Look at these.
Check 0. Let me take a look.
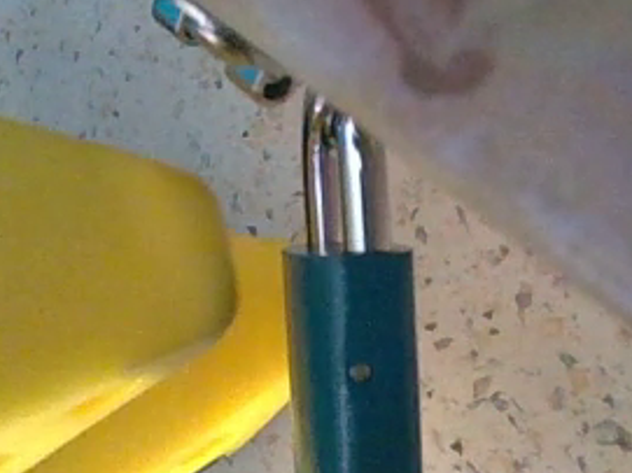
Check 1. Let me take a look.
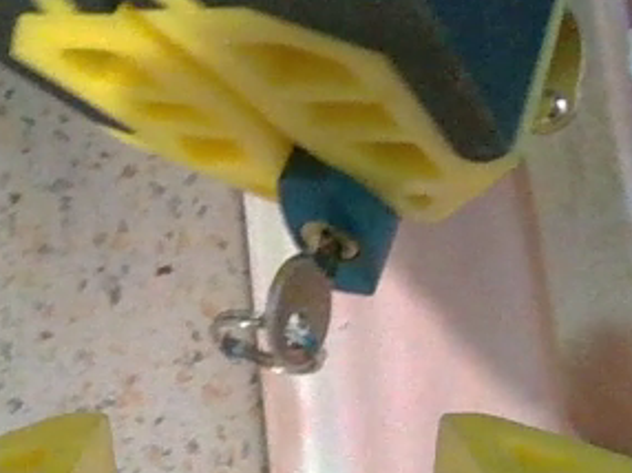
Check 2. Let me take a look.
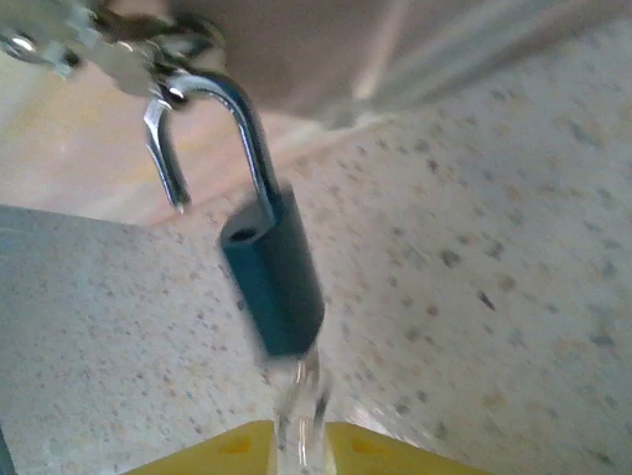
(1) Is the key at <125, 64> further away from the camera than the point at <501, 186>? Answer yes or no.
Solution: no
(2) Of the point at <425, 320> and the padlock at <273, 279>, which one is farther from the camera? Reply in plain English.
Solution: The point at <425, 320> sits farther back.
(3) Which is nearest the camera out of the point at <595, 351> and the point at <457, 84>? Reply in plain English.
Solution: Closer: the point at <595, 351>
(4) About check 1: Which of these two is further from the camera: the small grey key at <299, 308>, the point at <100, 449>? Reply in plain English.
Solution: The small grey key at <299, 308>, it's more distant.
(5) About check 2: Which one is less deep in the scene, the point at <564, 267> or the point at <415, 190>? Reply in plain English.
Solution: The point at <564, 267> is closest.
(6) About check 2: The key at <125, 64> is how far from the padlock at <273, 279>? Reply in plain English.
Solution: Close to 4.2 centimetres.
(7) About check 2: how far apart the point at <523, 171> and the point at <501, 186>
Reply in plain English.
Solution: The distance is about 0.5 centimetres.
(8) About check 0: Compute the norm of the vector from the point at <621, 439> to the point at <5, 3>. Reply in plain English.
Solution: I'd say 18.6 centimetres.
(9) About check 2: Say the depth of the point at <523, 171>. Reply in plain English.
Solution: The camera is 9.6 centimetres from the point at <523, 171>.
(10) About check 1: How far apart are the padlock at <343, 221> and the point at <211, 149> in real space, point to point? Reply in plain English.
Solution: 1.9 centimetres
